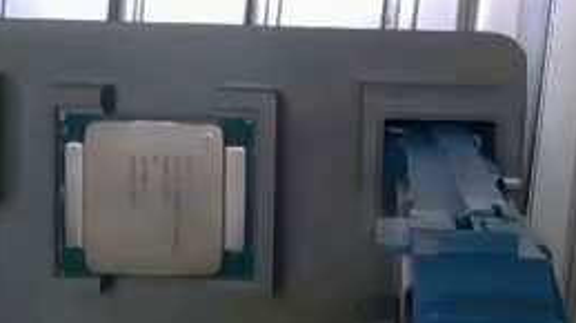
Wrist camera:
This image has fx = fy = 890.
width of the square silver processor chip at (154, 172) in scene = 3.9 cm
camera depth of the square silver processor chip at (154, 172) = 23.7 cm
